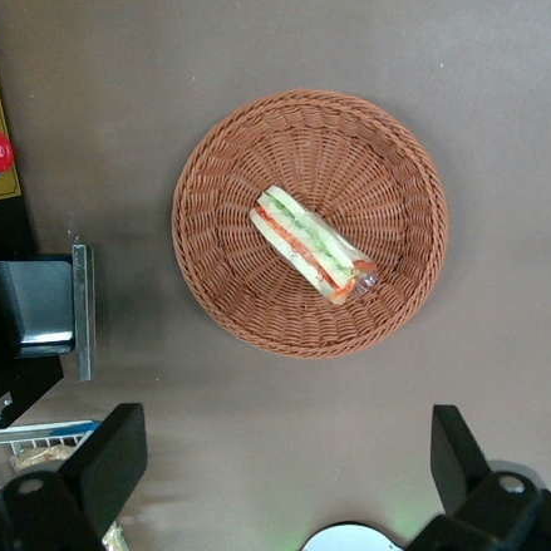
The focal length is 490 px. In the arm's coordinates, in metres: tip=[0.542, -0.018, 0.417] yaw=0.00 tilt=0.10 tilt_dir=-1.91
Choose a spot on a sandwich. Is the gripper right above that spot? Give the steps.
Sandwich: pixel (314, 246)
Where the gripper would land: (327, 211)
Error right in the picture ≈ -0.010 m
Error up in the picture ≈ -0.022 m
Picture right, in the arm's axes = (cos(yaw), sin(yaw)) = (cos(0.00), sin(0.00)) = (1.000, 0.000)
Picture up, in the arm's axes = (-sin(yaw), cos(yaw)) = (0.000, 1.000)
Move = error right × picture right + error up × picture up = -0.010 × (1.000, 0.000) + (-0.022) × (0.000, 1.000) = (-0.010, -0.022) m
New position = tip + move = (0.542, -0.018) + (-0.010, -0.022) = (0.532, -0.040) m
Distance to move = √((-0.010)² + (-0.022)²) = 0.024 m
Lined up (within 0.02 m)? 0.024 ≥ 0.02, so no
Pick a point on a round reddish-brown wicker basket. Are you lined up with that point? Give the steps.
Round reddish-brown wicker basket: pixel (211, 186)
Where the gripper would land: (327, 211)
Error right in the picture ≈ -0.127 m
Error up in the picture ≈ 0.031 m
Picture right, in the arm's axes = (cos(yaw), sin(yaw)) = (cos(0.00), sin(0.00)) = (1.000, 0.000)
Picture up, in the arm's axes = (-sin(yaw), cos(yaw)) = (0.000, 1.000)
Move = error right × picture right + error up × picture up = -0.127 × (1.000, 0.000) + 0.031 × (0.000, 1.000) = (-0.127, 0.031) m
New position = tip + move = (0.542, -0.018) + (-0.127, 0.031) = (0.415, 0.013) m
Distance to move = √((-0.127)² + 0.031²) = 0.131 m
Lined up (within 0.02 m)? 0.131 ≥ 0.02, so no
